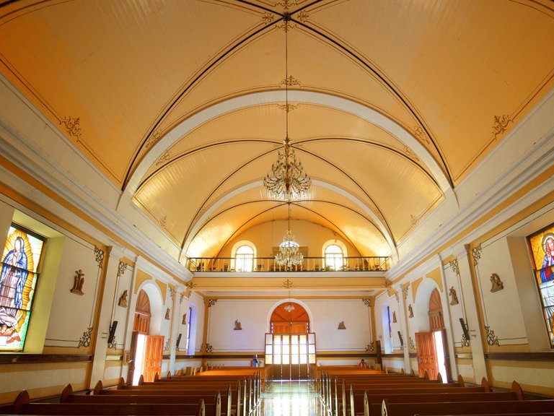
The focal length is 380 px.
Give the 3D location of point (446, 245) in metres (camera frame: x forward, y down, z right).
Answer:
(10.24, 1.01, 4.58)

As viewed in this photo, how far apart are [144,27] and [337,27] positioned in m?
3.76

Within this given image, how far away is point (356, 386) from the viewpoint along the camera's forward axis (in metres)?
7.68

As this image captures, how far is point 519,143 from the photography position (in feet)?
22.3

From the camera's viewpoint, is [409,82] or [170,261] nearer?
[409,82]

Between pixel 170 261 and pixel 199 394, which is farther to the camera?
pixel 170 261

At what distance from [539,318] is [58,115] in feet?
31.5

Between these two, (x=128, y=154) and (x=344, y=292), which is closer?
(x=128, y=154)

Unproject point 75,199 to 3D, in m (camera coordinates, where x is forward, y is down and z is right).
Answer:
(7.76, -0.17, -4.02)

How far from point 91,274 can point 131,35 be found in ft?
16.7

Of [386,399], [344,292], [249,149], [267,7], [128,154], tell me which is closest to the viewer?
[386,399]

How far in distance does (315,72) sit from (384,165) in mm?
4033

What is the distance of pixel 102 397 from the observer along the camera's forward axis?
6.28 m

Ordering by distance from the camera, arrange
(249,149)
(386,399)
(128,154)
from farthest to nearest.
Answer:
(249,149) > (128,154) > (386,399)

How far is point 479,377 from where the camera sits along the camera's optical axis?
847 centimetres

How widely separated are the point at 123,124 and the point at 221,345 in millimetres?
14026

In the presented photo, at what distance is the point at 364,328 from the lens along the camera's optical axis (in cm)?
1963

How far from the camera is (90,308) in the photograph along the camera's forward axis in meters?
8.62

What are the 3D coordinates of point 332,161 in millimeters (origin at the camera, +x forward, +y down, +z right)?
(13154, -1603, 1909)

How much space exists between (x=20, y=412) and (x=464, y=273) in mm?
9015

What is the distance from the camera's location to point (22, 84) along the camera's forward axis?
621cm

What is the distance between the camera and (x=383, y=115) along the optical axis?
31.4ft

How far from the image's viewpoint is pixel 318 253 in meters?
19.8
